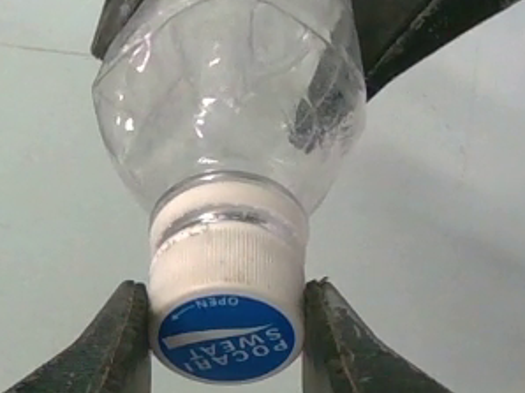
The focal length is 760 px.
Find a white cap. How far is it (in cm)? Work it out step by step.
Pixel: (228, 237)
Opposite edges: (223, 383), (231, 179)
Apparent span = sqrt((231 - 223)**2 + (383 - 179)**2) = 204 px
Real span ~ 3.8 cm
Depth = focal length * real span / apparent span = 760 * 3.8 / 204 = 14.2 cm
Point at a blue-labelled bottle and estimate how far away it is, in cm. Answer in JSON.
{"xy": [228, 81], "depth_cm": 16.1}
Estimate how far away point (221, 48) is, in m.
0.17
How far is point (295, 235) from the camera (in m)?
0.15
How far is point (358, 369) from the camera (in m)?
0.10
